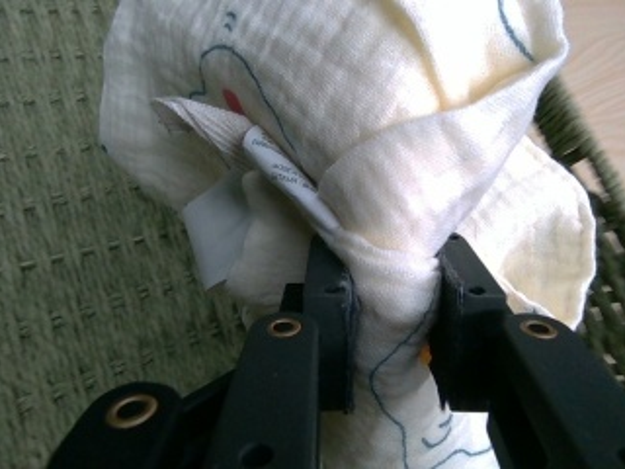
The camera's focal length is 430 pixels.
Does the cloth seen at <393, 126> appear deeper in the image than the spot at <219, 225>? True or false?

False.

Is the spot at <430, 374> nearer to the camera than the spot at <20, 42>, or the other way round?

The spot at <430, 374>.

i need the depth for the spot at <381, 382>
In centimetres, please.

9.0 cm.

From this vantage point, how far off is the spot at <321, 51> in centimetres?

8.8 cm.

